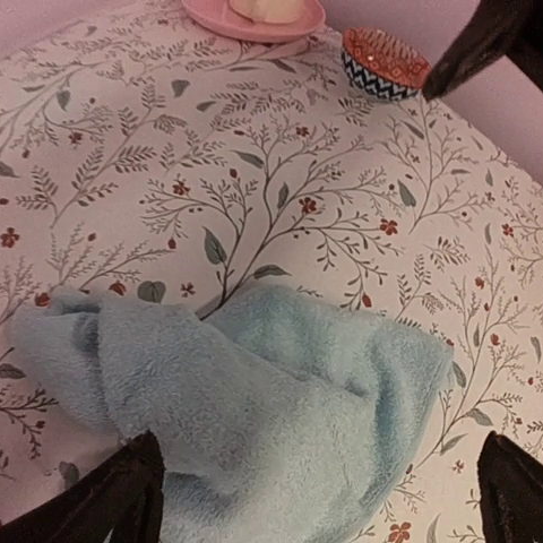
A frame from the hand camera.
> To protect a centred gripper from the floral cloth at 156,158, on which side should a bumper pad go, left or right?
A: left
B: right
A
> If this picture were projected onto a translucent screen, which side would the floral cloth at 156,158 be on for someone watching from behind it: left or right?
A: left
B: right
B
